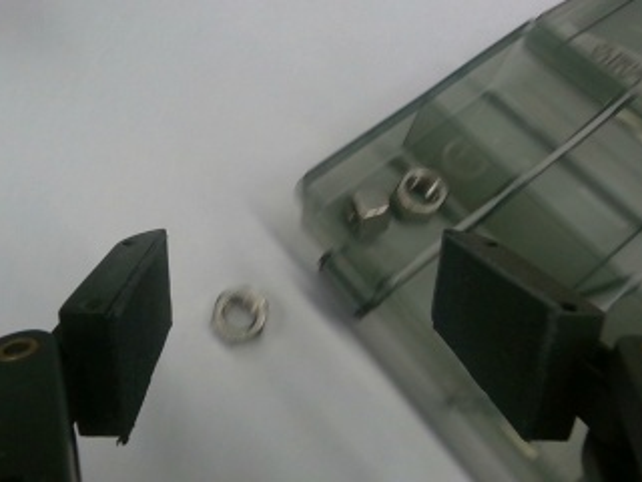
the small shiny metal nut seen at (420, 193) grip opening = 0.9 in.
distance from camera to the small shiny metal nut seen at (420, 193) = 7.5 in.
